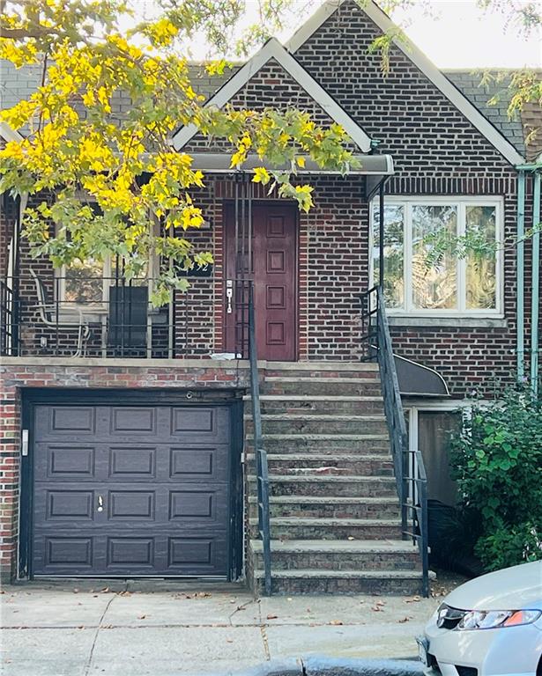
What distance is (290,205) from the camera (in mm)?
13469

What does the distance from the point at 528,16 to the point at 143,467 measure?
7.37 m

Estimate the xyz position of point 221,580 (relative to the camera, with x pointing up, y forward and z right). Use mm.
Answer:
(-2931, 11461, -596)

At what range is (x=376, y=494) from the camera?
10.5 meters

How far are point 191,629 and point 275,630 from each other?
738mm

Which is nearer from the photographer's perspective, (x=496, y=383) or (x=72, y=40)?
(x=72, y=40)

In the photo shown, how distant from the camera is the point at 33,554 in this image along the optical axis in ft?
37.5

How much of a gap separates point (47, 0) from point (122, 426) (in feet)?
17.5

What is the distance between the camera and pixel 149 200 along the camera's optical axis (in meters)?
9.70

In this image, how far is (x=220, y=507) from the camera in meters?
11.7

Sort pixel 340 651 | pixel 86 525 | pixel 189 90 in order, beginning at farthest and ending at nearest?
pixel 86 525, pixel 189 90, pixel 340 651

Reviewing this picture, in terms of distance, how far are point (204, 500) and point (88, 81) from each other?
5179mm

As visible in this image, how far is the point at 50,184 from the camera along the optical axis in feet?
31.2

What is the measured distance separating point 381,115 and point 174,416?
5.28 m

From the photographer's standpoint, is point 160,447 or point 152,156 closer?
point 152,156

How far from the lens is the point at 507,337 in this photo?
1329cm

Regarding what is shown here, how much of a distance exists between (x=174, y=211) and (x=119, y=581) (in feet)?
15.2

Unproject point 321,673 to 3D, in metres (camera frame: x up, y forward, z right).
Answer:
(-2.45, 6.92, 0.37)

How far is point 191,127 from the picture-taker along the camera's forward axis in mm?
11984

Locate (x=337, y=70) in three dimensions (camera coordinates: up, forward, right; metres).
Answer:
(3.82, 13.57, 0.94)

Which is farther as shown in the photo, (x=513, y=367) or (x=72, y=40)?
(x=513, y=367)

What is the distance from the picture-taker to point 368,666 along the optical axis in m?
6.98

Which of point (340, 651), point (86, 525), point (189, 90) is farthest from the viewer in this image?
point (86, 525)
